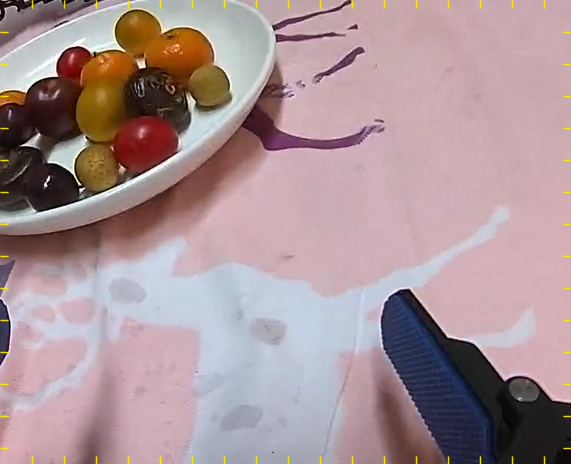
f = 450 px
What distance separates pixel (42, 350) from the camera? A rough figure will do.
Approx. 18 cm
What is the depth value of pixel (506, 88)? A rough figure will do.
Approx. 24 cm
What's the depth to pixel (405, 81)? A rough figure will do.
Approx. 26 cm
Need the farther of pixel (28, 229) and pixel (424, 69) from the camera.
Pixel (424, 69)
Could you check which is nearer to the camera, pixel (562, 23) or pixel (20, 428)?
Pixel (20, 428)
